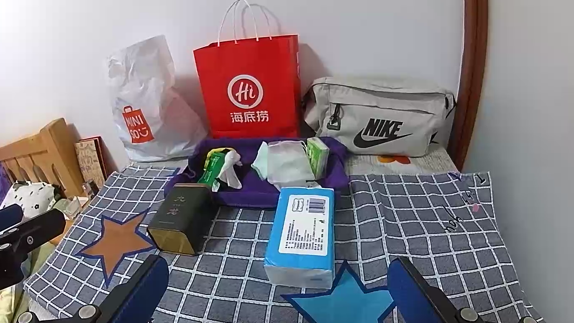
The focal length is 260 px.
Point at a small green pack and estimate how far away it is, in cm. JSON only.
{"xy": [317, 154], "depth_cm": 49.6}
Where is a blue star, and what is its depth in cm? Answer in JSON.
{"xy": [342, 317], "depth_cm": 29.6}
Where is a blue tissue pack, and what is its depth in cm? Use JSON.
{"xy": [301, 234], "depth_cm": 35.2}
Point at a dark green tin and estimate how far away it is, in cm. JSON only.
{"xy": [181, 219], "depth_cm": 38.5}
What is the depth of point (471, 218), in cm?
40.0
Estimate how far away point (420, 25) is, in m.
0.510
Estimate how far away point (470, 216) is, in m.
0.402
